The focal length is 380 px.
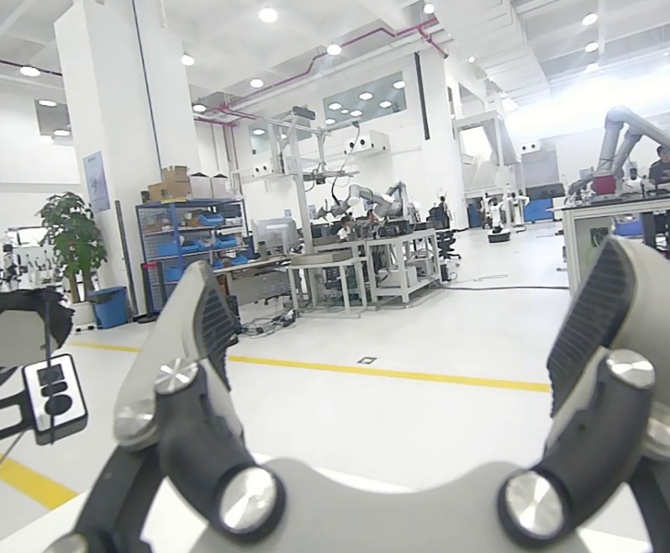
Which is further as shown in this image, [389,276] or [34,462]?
[389,276]

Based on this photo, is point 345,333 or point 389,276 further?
point 389,276

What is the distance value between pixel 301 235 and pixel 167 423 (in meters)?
4.98

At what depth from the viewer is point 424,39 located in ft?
20.07

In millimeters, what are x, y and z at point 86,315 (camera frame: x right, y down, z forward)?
(-2971, 419, 5234)

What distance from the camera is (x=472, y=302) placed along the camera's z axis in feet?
12.65

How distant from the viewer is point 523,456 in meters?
1.53

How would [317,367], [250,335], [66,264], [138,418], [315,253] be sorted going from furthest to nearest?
[66,264] > [315,253] > [250,335] > [317,367] > [138,418]

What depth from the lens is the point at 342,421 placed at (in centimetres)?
210.9

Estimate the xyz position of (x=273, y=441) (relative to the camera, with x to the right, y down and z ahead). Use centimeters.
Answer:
(-28.5, 82.1, 207.8)

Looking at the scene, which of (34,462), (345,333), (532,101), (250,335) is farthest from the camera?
(532,101)

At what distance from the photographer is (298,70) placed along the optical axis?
7133 millimetres

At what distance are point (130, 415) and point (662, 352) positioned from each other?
105 millimetres

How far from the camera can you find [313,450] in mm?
1921

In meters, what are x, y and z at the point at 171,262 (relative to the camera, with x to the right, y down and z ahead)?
(-1.953, -0.217, 4.982)

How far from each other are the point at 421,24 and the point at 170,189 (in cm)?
475.7

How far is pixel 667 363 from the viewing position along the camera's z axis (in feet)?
0.21

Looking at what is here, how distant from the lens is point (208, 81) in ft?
22.48

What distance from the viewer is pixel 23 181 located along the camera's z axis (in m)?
6.72

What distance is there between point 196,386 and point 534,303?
155.76 inches

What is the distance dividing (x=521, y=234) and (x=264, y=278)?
15.510 ft

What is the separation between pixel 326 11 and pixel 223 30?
1714 mm

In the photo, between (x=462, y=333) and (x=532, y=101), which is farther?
(x=532, y=101)
